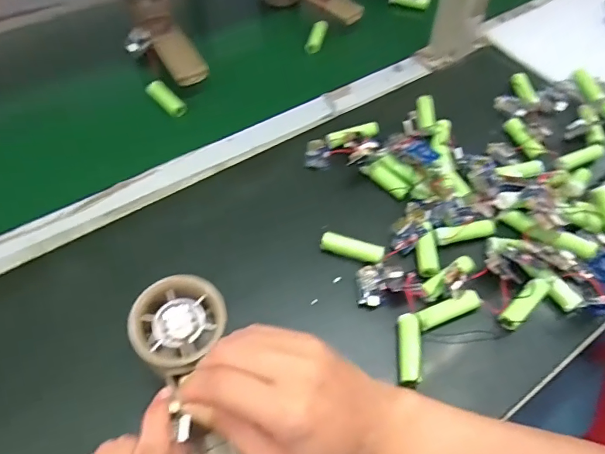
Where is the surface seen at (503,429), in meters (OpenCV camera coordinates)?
(0.124, 0.125, 0.283)

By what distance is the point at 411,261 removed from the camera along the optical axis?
0.382m

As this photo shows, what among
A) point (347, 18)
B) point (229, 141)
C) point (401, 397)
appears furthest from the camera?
point (347, 18)

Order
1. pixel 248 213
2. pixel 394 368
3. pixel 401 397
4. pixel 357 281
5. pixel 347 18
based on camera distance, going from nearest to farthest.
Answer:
pixel 401 397 < pixel 394 368 < pixel 357 281 < pixel 248 213 < pixel 347 18

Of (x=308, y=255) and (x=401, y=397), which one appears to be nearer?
(x=401, y=397)

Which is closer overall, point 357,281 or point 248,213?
point 357,281

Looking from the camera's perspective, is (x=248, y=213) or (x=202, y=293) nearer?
(x=202, y=293)

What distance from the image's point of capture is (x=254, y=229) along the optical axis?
400mm

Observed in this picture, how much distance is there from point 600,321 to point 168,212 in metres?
0.360

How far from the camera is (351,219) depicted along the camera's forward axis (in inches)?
16.08

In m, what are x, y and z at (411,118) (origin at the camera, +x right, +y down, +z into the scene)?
(0.107, -0.107, 0.452)

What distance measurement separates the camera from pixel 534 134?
0.460m

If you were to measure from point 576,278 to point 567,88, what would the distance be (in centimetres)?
24.6

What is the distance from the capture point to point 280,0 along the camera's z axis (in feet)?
1.992

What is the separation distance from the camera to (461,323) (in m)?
0.352

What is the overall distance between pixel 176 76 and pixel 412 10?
356mm

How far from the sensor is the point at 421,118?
47.3 cm

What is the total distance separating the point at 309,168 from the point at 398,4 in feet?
1.113

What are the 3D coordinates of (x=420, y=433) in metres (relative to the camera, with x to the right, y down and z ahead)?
(0.069, 0.120, 0.267)

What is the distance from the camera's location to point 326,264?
0.381 meters

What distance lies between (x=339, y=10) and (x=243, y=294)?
39.1 cm

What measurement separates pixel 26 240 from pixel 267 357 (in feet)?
0.846

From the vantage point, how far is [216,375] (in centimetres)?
24.1
